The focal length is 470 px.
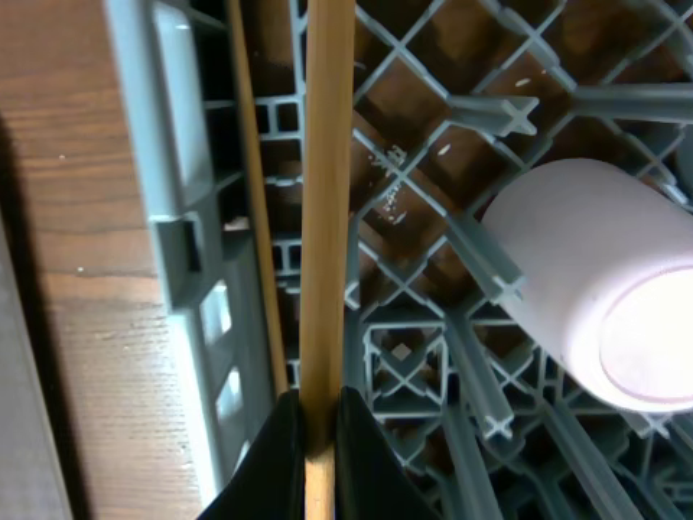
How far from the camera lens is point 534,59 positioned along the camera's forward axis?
206 millimetres

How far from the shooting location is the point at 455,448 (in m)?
0.228

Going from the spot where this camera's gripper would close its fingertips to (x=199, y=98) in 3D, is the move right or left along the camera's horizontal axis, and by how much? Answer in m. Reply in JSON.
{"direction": "left", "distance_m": 0.045}

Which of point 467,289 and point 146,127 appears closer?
point 146,127

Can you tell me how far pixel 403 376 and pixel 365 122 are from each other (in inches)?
5.00

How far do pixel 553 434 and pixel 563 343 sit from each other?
4.76 inches

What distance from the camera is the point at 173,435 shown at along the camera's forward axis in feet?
0.953

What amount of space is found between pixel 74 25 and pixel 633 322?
25.6 cm

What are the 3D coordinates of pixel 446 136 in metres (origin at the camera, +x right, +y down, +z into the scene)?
(0.046, -0.057, 0.222)

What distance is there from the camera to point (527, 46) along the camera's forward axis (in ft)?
0.651

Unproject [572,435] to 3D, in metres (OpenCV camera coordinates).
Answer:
(0.110, 0.086, 0.238)

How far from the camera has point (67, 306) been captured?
26.0 cm

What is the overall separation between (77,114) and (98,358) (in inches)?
5.59

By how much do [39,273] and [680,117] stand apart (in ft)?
1.006

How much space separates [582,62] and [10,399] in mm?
368

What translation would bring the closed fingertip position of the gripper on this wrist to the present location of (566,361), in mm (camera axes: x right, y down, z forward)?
(75, -3, 55)

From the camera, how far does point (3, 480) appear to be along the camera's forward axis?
302 millimetres

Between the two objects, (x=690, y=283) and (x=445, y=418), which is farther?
(x=445, y=418)

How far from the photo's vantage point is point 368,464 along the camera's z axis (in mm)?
67

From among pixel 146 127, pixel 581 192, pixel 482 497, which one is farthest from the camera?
pixel 482 497

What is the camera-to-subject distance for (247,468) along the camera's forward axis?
65 mm

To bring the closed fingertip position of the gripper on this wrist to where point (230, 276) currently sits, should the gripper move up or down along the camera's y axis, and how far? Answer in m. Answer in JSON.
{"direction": "up", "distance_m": 0.028}

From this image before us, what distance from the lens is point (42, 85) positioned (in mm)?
219

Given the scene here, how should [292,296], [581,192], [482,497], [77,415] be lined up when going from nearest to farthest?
[581,192] → [482,497] → [292,296] → [77,415]

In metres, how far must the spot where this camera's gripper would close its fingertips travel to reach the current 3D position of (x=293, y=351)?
0.159

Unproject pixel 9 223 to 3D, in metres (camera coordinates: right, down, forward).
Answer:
(-0.186, -0.020, 0.243)

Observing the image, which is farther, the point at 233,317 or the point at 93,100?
the point at 93,100
